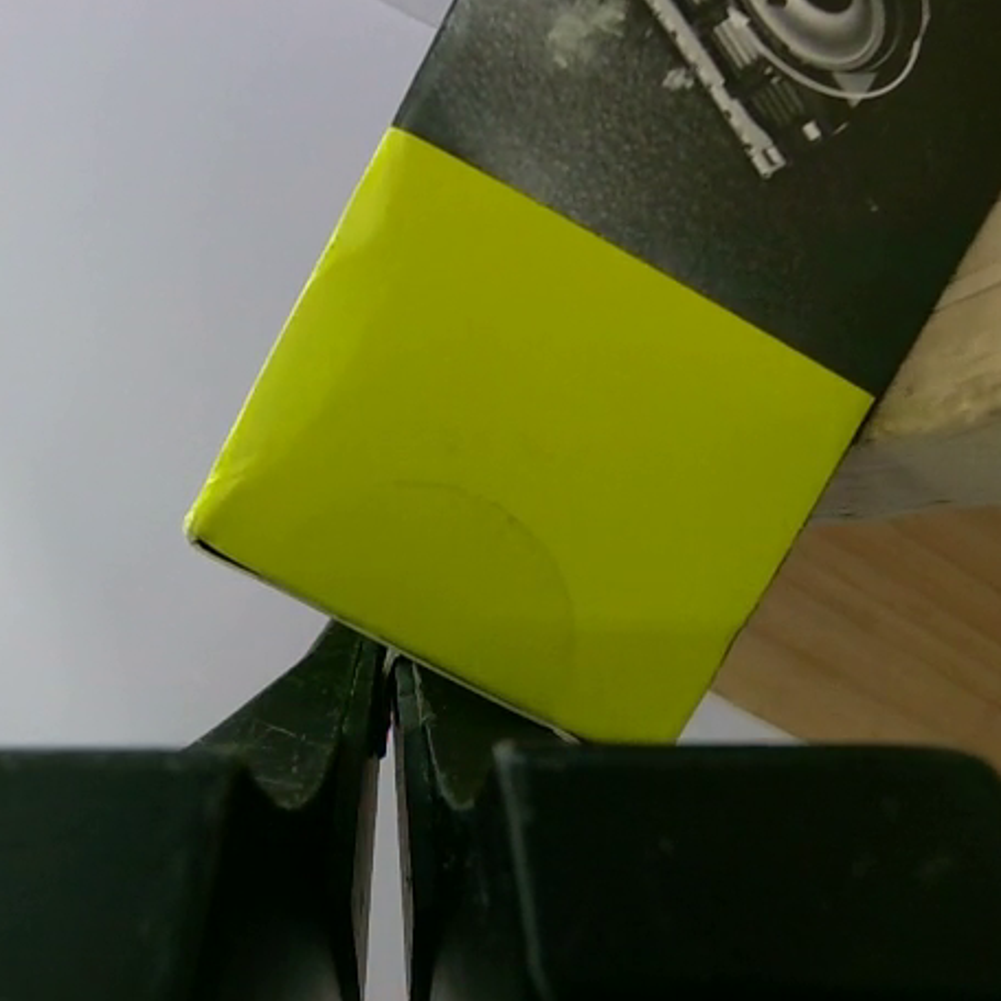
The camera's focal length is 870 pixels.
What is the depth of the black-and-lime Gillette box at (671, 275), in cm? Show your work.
Real size: about 5.0 cm
Endpoints: (393, 128), (883, 388)
Size in the image = sqrt((883 - 393)^2 + (388 - 128)^2) = 555 px
Depth = focal length * real size / size in the image = 870 * 5.0 / 555 = 7.8 cm
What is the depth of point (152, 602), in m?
0.54
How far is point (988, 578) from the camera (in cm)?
28.7
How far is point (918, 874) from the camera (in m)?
0.03
